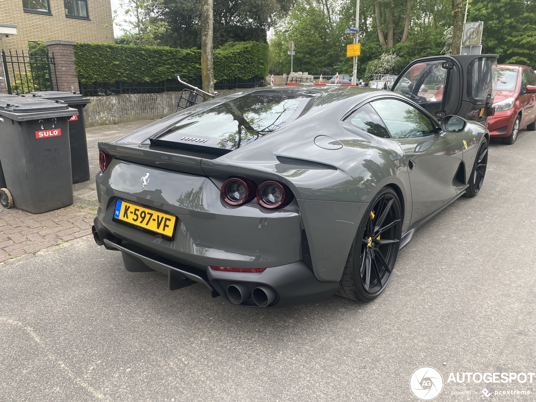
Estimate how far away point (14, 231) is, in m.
4.043
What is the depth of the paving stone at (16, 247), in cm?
367.2
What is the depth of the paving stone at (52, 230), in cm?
403.5
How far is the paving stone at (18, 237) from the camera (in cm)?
386.3
